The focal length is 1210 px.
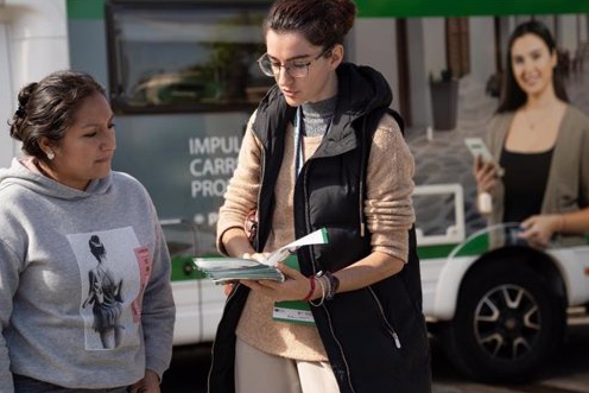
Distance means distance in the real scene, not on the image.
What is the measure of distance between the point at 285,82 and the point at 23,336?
0.98 metres

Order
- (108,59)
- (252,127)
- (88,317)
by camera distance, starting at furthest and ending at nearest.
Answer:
(108,59)
(252,127)
(88,317)

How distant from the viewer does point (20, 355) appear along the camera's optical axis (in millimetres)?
2819

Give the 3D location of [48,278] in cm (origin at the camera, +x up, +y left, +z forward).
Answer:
(-19, 57, 280)

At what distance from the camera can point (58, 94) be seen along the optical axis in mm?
2869

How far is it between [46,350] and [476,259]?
15.6ft

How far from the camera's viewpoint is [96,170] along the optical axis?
2.92 m

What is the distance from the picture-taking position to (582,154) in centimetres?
733

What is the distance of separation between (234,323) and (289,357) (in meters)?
0.20

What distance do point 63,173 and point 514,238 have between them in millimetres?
4760

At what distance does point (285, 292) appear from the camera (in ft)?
10.2

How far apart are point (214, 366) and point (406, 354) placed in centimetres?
56

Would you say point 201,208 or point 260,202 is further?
point 201,208

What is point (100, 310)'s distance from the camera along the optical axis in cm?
287

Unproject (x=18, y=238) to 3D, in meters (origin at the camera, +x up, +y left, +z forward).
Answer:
(-0.10, 0.64, 2.78)

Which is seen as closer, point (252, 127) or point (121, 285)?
point (121, 285)

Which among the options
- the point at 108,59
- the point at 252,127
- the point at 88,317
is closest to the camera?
the point at 88,317

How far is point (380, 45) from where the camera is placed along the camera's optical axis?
6.98 m

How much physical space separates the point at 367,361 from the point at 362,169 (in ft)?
1.66

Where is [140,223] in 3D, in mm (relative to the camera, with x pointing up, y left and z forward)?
(-69, 386, 3027)

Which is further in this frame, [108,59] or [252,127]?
[108,59]

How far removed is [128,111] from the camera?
259 inches

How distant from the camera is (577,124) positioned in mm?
7321
